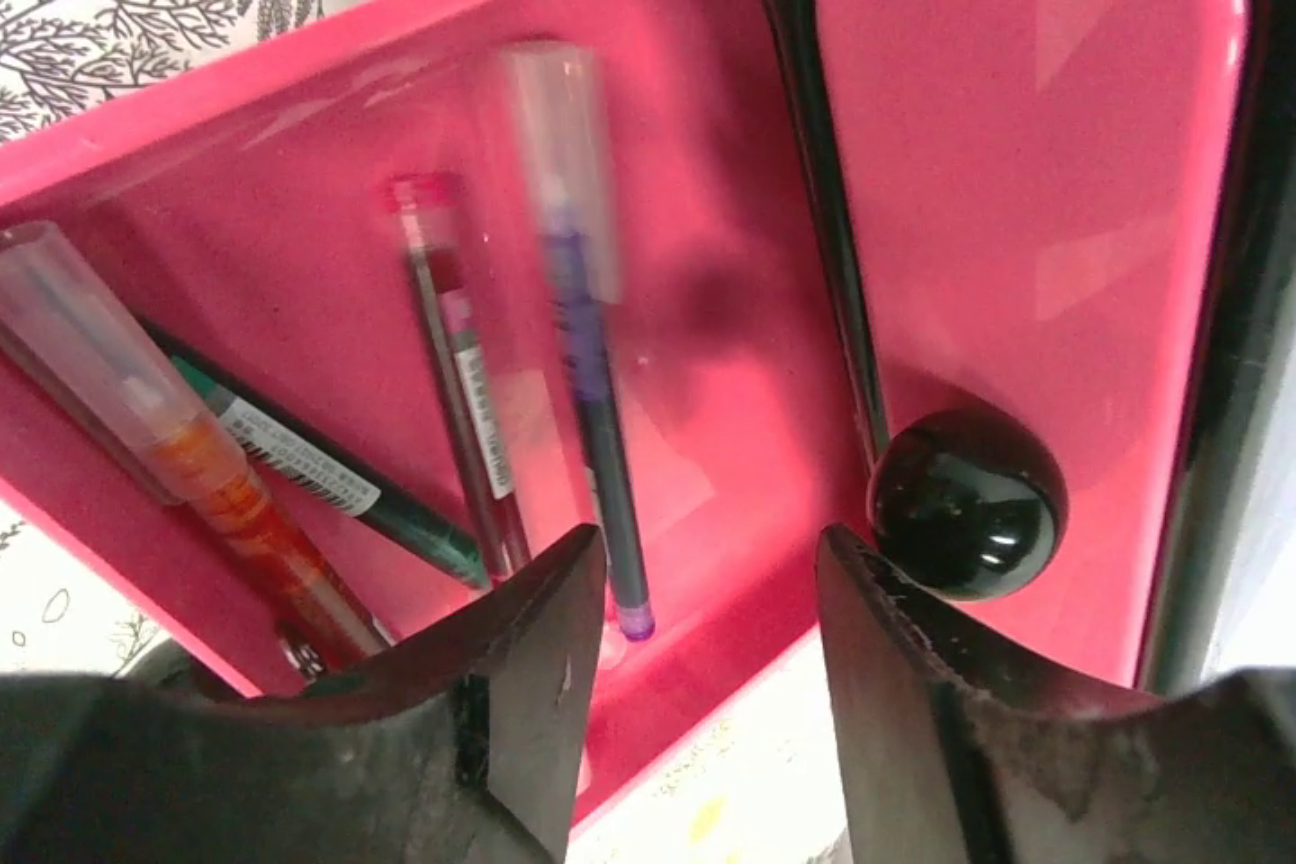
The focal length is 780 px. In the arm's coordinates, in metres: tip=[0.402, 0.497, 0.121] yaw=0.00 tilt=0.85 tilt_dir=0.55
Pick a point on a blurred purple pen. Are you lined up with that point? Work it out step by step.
Blurred purple pen: at (580, 360)
Where the gripper would land if it went straight down: (623, 487)
Offset right in the picture ≈ -0.005 m
Offset up in the picture ≈ 0.029 m
Picture right, in the arm's axes = (cos(yaw), sin(yaw)) = (cos(0.00), sin(0.00)) = (1.000, 0.000)
Picture up, in the arm's axes = (-sin(yaw), cos(yaw)) = (0.000, 1.000)
Move = offset right × picture right + offset up × picture up = -0.005 × (1.000, 0.000) + 0.029 × (0.000, 1.000) = (-0.005, 0.029) m
New position = tip + move = (0.402, 0.497) + (-0.005, 0.029) = (0.397, 0.526) m
Distance to move = √((-0.005)² + 0.029²) = 0.029 m
Lined up (within 0.02 m)? 0.029 ≥ 0.02, so no
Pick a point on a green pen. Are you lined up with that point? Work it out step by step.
Green pen: at (328, 486)
Where the gripper would land if it went straight down: (623, 487)
Offset right in the picture ≈ -0.054 m
Offset up in the picture ≈ 0.017 m
Picture right, in the arm's axes = (cos(yaw), sin(yaw)) = (cos(0.00), sin(0.00)) = (1.000, 0.000)
Picture up, in the arm's axes = (-sin(yaw), cos(yaw)) = (0.000, 1.000)
Move = offset right × picture right + offset up × picture up = -0.054 × (1.000, 0.000) + 0.017 × (0.000, 1.000) = (-0.054, 0.017) m
New position = tip + move = (0.402, 0.497) + (-0.054, 0.017) = (0.348, 0.514) m
Distance to move = √((-0.054)² + 0.017²) = 0.057 m
Lined up (within 0.02 m)? 0.057 ≥ 0.02, so no
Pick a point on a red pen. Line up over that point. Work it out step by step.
Red pen: at (454, 351)
Where the gripper would land if it went straight down: (623, 487)
Offset right in the picture ≈ -0.028 m
Offset up in the picture ≈ 0.035 m
Picture right, in the arm's axes = (cos(yaw), sin(yaw)) = (cos(0.00), sin(0.00)) = (1.000, 0.000)
Picture up, in the arm's axes = (-sin(yaw), cos(yaw)) = (0.000, 1.000)
Move = offset right × picture right + offset up × picture up = -0.028 × (1.000, 0.000) + 0.035 × (0.000, 1.000) = (-0.028, 0.035) m
New position = tip + move = (0.402, 0.497) + (-0.028, 0.035) = (0.374, 0.532) m
Distance to move = √((-0.028)² + 0.035²) = 0.045 m
Already lined up (within 0.02 m)? 0.045 ≥ 0.02, so no
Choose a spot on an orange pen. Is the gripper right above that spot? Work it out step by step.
Orange pen: at (213, 459)
Where the gripper would land if it went straight down: (623, 487)
Offset right in the picture ≈ -0.069 m
Offset up in the picture ≈ 0.031 m
Picture right, in the arm's axes = (cos(yaw), sin(yaw)) = (cos(0.00), sin(0.00)) = (1.000, 0.000)
Picture up, in the arm's axes = (-sin(yaw), cos(yaw)) = (0.000, 1.000)
Move = offset right × picture right + offset up × picture up = -0.069 × (1.000, 0.000) + 0.031 × (0.000, 1.000) = (-0.069, 0.031) m
New position = tip + move = (0.402, 0.497) + (-0.069, 0.031) = (0.333, 0.528) m
Distance to move = √((-0.069)² + 0.031²) = 0.076 m
Lined up (within 0.02 m)? 0.076 ≥ 0.02, so no
